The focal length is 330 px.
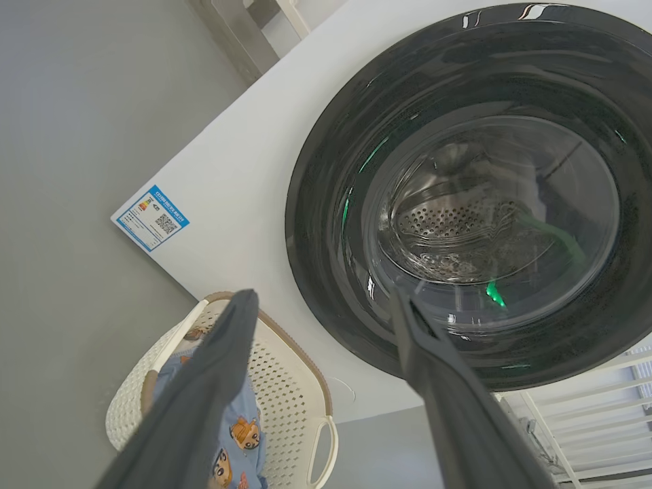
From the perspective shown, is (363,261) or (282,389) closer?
(363,261)

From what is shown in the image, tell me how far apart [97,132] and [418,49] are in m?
0.509

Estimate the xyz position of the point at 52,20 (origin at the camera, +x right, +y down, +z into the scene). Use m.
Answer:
(-0.452, -0.370, 0.531)

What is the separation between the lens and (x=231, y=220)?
1.435ft

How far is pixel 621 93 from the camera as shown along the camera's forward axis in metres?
0.276

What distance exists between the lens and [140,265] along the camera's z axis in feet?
1.671

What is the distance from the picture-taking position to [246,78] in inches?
33.59

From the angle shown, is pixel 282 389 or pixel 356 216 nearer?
pixel 356 216

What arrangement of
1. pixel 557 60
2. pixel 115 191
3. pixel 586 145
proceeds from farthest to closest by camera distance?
1. pixel 115 191
2. pixel 586 145
3. pixel 557 60

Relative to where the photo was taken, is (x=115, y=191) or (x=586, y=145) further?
(x=115, y=191)

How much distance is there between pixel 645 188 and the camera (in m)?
0.312

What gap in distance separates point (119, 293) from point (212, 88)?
0.564 m

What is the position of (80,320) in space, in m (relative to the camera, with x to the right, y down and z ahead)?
(-0.303, 0.094, 0.417)

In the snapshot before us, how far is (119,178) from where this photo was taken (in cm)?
53.1

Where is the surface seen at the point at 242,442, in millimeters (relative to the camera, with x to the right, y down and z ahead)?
(-107, 255, 438)

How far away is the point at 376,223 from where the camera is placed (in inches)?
16.68

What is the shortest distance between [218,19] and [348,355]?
0.821 meters

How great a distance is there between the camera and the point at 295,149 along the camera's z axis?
37.0cm

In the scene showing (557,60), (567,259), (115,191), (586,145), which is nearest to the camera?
(557,60)

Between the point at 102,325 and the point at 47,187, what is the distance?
19.8 centimetres

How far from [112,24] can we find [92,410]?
2.248 feet

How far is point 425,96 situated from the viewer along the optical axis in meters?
0.307

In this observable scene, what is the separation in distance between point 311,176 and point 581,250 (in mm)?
329
